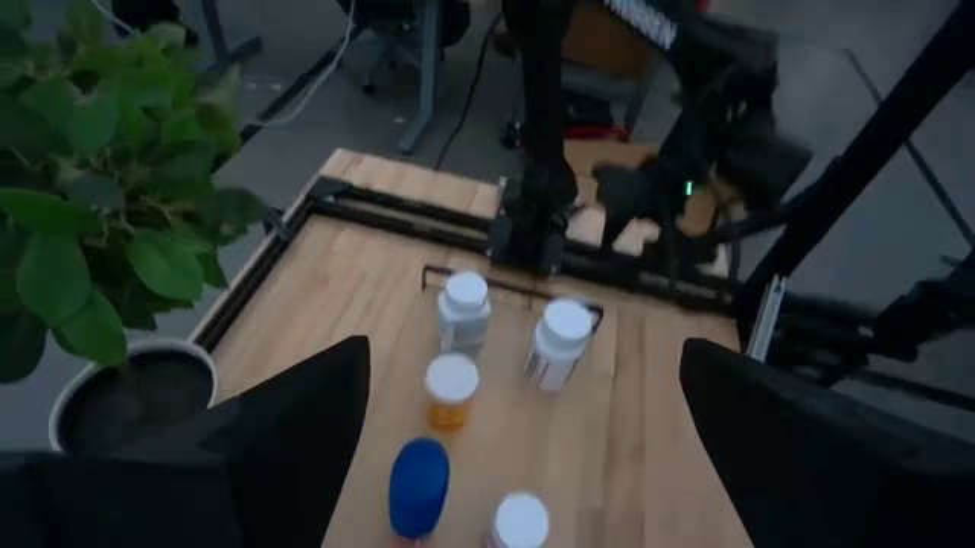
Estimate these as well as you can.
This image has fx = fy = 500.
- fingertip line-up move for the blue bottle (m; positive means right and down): [-0.059, +0.182]
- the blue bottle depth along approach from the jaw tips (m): 0.178
